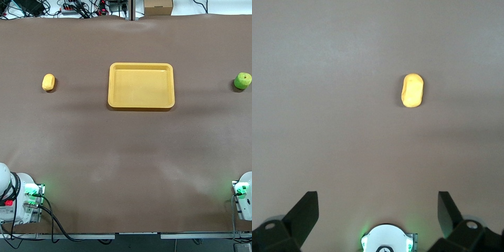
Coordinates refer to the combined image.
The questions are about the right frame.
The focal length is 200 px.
Checking: how far is point (382, 12) from my camera right now? Answer in inches. 21.4 inches
Could you estimate how far the potato seen at (412, 91) is from the camera? Answer in inches. 21.4 inches
So how far away from us is point (404, 189) in this picture? Answer in inches. 26.4 inches
Could you work out the distance between the potato seen at (412, 91) and point (382, 12)? Answer in inches. 8.8 inches
Tell me how far into the scene point (308, 189) sits, measured from the camera. Answer in inches. 28.2 inches
Give the depth of point (381, 197) relative to the camera. Answer in inches. 27.1 inches
Range to point (386, 141)? Answer in inches. 25.0 inches
